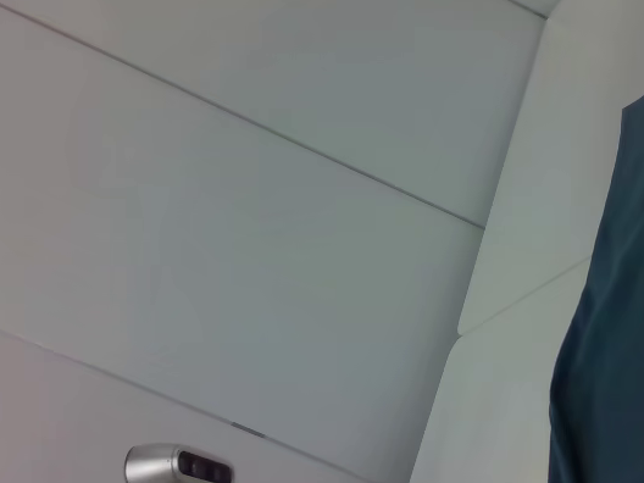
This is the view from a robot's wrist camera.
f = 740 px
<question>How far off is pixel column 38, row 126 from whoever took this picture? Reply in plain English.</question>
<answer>Pixel column 38, row 126 is at a depth of 1.036 m.</answer>
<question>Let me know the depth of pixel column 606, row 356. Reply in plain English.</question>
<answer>The distance between the camera and pixel column 606, row 356 comes out to 0.562 m.</answer>
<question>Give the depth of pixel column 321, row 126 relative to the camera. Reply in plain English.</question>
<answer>The distance from the camera to pixel column 321, row 126 is 1.102 m.</answer>
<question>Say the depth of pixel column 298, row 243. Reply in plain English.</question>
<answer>By my estimate, pixel column 298, row 243 is 1.043 m from the camera.</answer>
